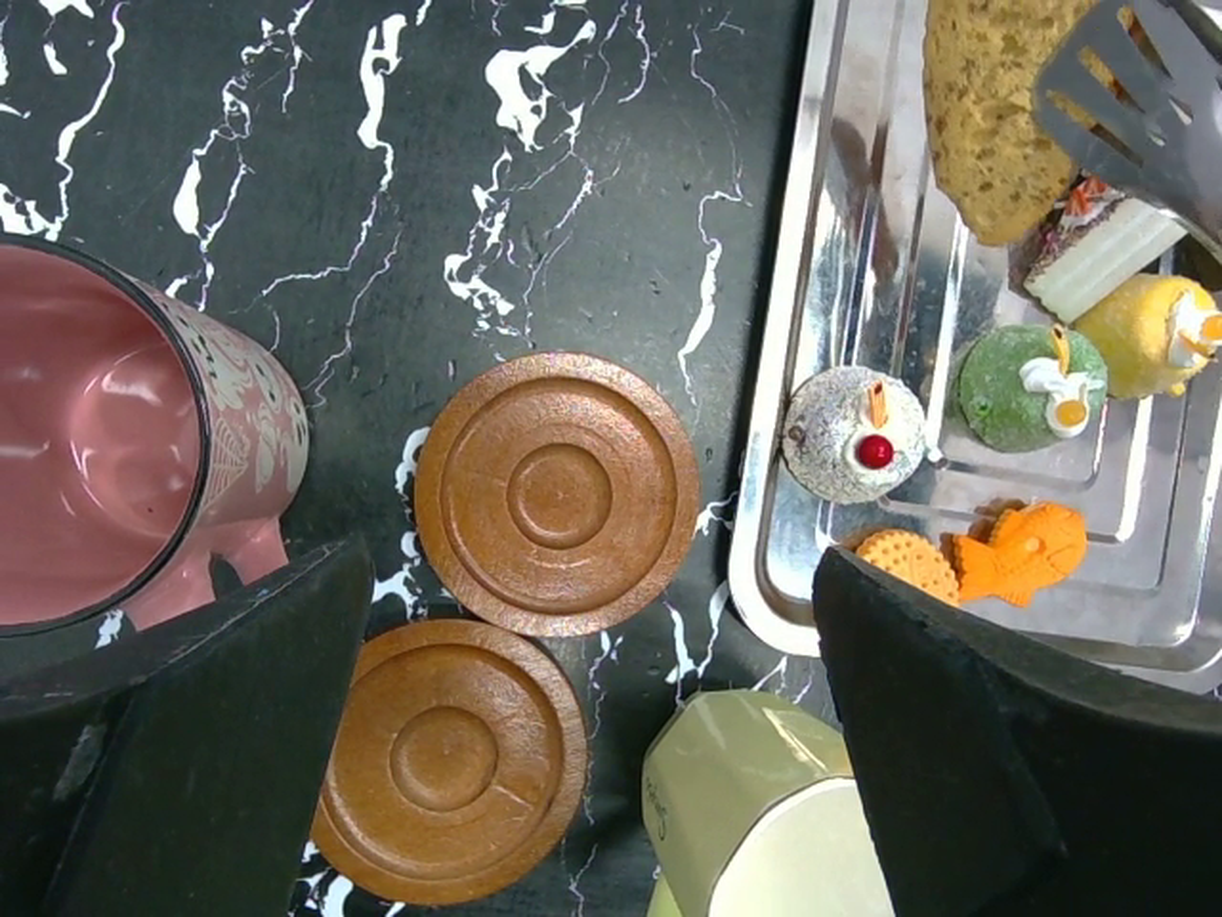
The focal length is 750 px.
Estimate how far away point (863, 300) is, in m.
0.32
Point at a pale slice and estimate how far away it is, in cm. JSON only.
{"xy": [1104, 253], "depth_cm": 30.9}
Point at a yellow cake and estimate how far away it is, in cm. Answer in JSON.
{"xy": [1161, 329], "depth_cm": 30.8}
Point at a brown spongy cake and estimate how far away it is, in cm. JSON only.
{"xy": [997, 106], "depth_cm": 25.3}
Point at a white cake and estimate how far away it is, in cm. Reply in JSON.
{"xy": [856, 432], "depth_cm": 28.1}
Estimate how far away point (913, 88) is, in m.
0.32
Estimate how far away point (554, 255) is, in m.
0.29
